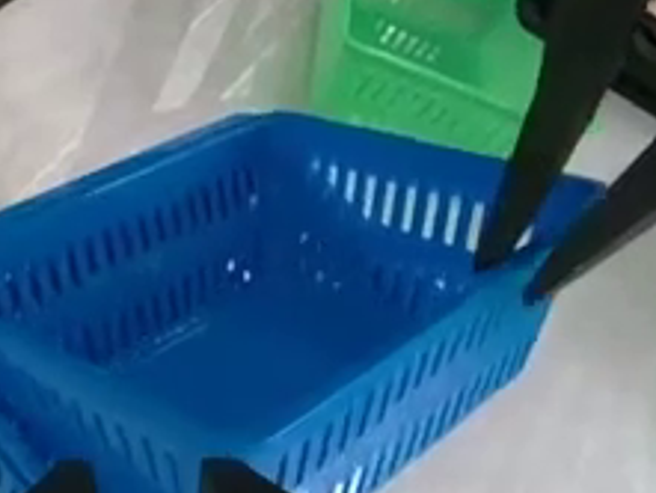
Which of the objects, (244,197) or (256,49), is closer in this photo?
(244,197)

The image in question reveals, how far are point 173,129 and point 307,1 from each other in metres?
0.148

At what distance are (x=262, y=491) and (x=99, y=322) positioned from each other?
0.195m

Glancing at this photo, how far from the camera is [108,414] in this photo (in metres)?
0.187

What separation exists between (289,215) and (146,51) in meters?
0.165

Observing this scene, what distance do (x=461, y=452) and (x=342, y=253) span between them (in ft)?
0.335

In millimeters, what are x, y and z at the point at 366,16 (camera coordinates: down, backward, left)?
(-119, -542, -16)

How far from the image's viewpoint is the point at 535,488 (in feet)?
1.229

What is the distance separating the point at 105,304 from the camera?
28.2 cm

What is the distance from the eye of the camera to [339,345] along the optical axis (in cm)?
30.4

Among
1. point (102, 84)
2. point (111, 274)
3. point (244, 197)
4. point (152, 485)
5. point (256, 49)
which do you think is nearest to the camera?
point (152, 485)

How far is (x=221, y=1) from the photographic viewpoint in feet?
1.644

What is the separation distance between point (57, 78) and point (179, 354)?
6.59 inches

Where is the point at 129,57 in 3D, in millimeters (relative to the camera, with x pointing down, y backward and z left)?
(-85, -438, 89)

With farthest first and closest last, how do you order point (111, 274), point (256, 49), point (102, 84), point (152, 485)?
point (256, 49) → point (102, 84) → point (111, 274) → point (152, 485)

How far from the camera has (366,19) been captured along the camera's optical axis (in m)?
0.542

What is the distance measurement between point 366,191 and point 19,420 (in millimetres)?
134

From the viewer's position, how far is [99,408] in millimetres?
189

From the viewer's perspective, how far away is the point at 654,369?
454mm

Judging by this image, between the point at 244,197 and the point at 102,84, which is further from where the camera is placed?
the point at 102,84

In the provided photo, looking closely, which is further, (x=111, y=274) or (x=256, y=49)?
(x=256, y=49)

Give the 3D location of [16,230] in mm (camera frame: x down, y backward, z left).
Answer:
(-5, -252, 83)

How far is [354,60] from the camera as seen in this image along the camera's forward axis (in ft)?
1.367
